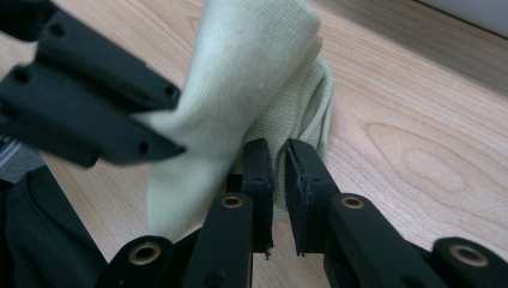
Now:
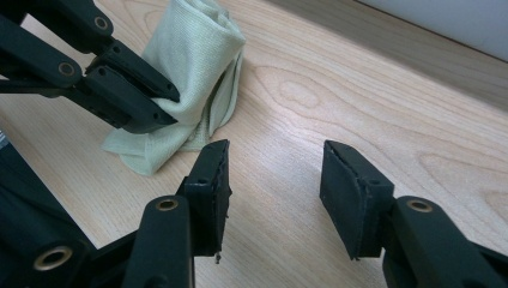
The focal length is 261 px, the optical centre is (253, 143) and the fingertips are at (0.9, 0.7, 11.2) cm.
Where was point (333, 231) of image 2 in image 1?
out of view
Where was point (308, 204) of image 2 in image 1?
out of view
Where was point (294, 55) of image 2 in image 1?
[423, 113]
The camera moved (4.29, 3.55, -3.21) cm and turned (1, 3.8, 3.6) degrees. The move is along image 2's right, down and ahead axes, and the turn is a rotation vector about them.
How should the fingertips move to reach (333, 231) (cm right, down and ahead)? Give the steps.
Match in image 1: out of view, so can't triangulate
Depth ≈ 11.8 cm
Right of the camera = (x − centre x) × depth ÷ focal length = (333 − 253) × 11.8 ÷ 261 = 3.6 cm
Down from the camera = (y − centre y) × depth ÷ focal length = (231 − 143) × 11.8 ÷ 261 = 4.0 cm
From the fingertips = (right, down, depth) − fingertips = (3.6, 4.0, 11.8) − (0.9, 0.7, 11.2) = (2.7, 3.3, 0.6) cm
If I closed now, would that point be between the fingertips? no
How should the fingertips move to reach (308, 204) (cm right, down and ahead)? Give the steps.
Match in image 1: out of view, so can't triangulate
Depth ≈ 12.4 cm
Right of the camera = (x − centre x) × depth ÷ focal length = (308 − 253) × 12.4 ÷ 261 = 2.6 cm
Down from the camera = (y − centre y) × depth ÷ focal length = (204 − 143) × 12.4 ÷ 261 = 2.9 cm
From the fingertips = (right, down, depth) − fingertips = (2.6, 2.9, 12.4) − (0.9, 0.7, 11.2) = (1.7, 2.2, 1.2) cm
If I closed now, would that point be between the fingertips? no
